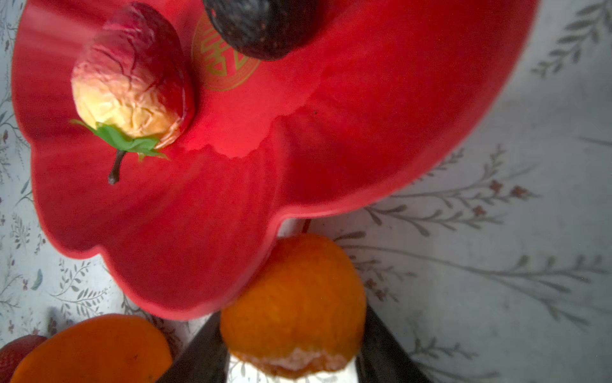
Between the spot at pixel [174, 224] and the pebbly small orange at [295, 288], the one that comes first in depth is the pebbly small orange at [295, 288].
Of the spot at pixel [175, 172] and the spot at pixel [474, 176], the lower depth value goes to the spot at pixel [474, 176].
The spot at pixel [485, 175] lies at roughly 81mm from the camera.
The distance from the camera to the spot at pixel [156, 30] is 111mm.
